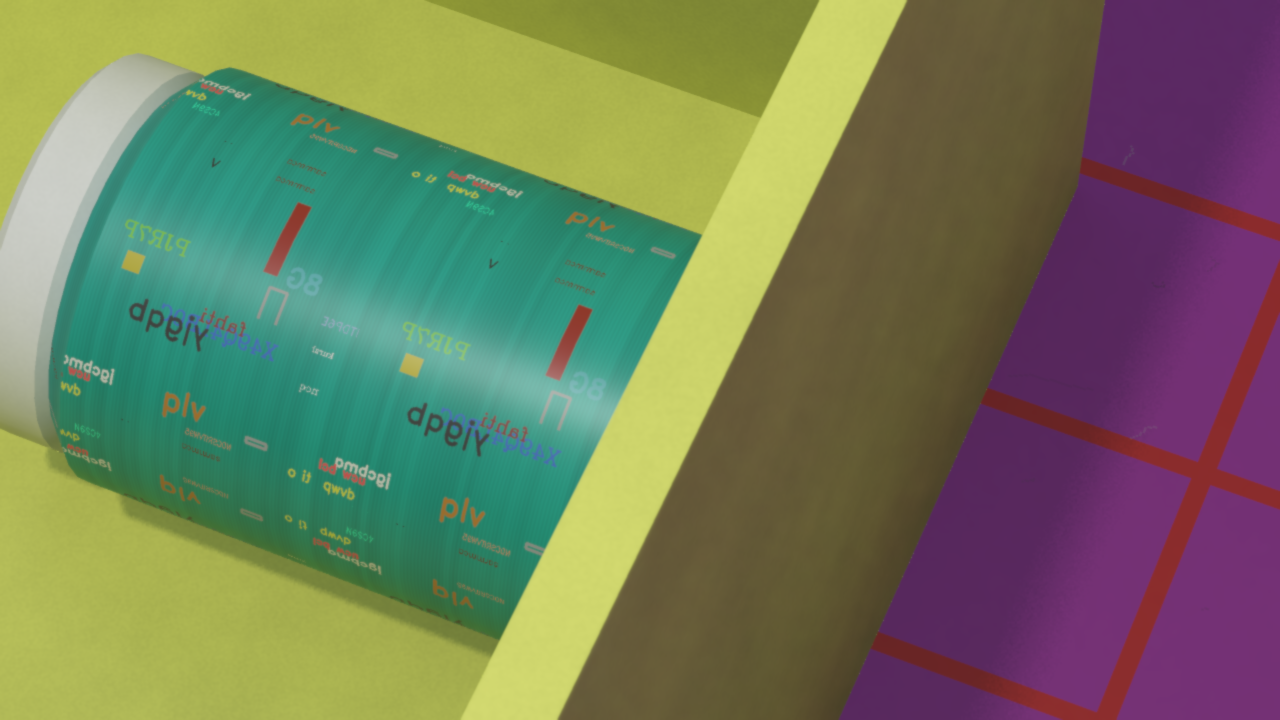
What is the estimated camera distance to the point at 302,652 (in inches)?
30.16

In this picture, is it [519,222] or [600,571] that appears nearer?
[600,571]

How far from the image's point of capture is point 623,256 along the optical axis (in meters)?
0.717

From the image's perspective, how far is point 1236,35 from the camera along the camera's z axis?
839mm

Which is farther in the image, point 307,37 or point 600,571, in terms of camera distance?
point 307,37

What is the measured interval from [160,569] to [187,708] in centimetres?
3.0

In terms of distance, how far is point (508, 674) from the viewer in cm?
52.2

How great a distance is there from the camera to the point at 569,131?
0.825m

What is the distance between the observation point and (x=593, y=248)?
717 millimetres

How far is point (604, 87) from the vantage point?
831 mm

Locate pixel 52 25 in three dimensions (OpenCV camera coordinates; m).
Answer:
(-0.122, -0.069, 0.840)

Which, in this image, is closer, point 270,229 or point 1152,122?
point 270,229

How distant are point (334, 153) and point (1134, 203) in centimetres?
17.9

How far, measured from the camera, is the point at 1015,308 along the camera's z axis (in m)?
0.796

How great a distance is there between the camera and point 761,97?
0.820 metres

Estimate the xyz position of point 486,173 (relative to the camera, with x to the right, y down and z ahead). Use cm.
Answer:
(-2.8, -3.4, 73.3)

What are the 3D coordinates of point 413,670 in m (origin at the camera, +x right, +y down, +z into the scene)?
(-0.043, 0.058, 0.764)

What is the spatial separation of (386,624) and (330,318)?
0.082 meters

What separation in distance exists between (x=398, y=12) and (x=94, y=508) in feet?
0.422

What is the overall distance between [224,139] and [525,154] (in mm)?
108

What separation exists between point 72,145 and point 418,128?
0.366ft

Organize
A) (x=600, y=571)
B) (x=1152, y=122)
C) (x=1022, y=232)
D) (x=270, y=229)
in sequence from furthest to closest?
(x=1152, y=122), (x=1022, y=232), (x=270, y=229), (x=600, y=571)

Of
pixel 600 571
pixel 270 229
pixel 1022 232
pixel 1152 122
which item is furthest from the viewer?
pixel 1152 122
